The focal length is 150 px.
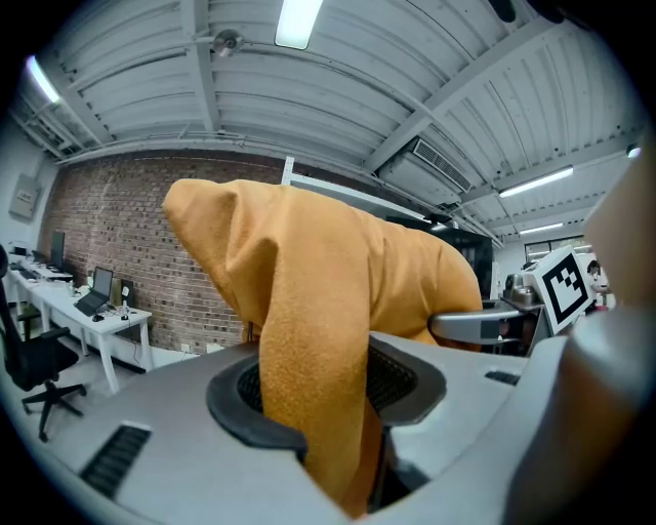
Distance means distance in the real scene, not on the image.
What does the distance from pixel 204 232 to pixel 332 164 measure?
74.78 inches

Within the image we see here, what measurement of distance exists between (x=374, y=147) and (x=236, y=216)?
2207mm

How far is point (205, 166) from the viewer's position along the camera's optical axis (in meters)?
1.228

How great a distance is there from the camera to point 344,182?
1.825m

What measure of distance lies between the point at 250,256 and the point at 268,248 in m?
0.011

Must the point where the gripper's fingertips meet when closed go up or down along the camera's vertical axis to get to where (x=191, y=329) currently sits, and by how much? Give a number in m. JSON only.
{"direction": "down", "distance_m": 0.601}

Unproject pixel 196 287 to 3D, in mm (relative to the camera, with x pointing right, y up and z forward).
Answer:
(-1191, -256, 1154)

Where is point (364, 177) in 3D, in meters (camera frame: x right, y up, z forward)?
(0.483, 1.058, 1.834)

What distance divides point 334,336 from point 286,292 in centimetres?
3.5

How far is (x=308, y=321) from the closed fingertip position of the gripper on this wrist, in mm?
43

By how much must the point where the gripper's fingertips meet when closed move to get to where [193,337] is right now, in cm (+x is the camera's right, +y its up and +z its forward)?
(-126.3, -68.3, 98.1)

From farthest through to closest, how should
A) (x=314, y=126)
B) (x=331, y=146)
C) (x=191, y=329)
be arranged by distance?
(x=331, y=146) > (x=314, y=126) > (x=191, y=329)

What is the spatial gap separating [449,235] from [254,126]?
2.290 m

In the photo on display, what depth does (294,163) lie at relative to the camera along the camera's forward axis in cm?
160.7

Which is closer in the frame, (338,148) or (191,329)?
(191,329)

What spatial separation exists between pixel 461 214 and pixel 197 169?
4.037 metres

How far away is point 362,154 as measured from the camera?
1.810 meters

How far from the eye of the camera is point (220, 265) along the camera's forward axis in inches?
3.50

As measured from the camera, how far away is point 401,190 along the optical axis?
201.1cm

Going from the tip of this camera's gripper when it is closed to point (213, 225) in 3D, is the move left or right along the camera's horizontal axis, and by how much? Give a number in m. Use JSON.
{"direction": "left", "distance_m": 0.086}

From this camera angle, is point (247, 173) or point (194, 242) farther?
point (247, 173)

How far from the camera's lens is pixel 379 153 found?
5.347 ft

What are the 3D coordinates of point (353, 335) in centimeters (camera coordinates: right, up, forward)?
(1.5, -4.4, 8.3)

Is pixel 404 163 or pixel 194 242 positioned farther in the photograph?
pixel 404 163

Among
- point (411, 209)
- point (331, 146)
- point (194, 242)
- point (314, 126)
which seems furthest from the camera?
point (411, 209)

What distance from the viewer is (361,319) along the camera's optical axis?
0.088 m

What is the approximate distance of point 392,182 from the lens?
73.76 inches
